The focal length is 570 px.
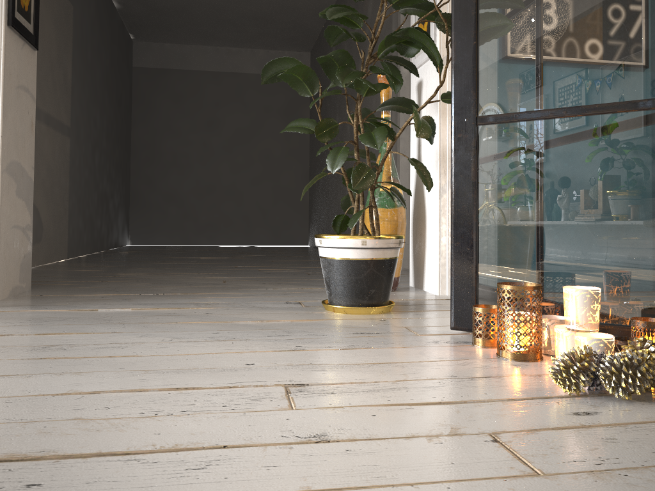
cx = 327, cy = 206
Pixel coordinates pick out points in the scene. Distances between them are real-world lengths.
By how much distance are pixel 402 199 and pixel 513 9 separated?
0.90m

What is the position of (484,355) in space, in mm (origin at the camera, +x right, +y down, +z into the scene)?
(408, 386, 1470)

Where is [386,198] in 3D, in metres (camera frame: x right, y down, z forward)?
(0.29, -0.04, 2.81)

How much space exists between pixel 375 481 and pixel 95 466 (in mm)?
385

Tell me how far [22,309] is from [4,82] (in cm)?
98

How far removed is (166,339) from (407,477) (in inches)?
41.2

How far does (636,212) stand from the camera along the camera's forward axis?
1494 mm

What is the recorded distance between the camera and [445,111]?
2.75 metres

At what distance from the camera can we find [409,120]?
214 centimetres

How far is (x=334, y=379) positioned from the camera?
1224 mm

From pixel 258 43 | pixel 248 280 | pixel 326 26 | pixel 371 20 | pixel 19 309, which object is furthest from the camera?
pixel 258 43

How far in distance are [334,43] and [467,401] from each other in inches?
70.9

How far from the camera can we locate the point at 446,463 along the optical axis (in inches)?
31.6

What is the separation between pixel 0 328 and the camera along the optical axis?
176cm

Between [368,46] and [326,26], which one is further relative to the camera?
[326,26]

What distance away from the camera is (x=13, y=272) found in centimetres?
255

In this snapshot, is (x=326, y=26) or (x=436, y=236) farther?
(x=326, y=26)

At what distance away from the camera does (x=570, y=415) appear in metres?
1.01

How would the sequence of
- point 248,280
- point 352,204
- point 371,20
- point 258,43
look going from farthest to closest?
point 258,43
point 371,20
point 248,280
point 352,204

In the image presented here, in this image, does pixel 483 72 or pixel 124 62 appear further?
pixel 124 62

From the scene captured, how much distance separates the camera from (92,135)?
5891 millimetres

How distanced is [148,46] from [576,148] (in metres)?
7.87

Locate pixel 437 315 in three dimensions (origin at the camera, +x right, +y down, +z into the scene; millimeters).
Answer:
(414, 408, 2123)
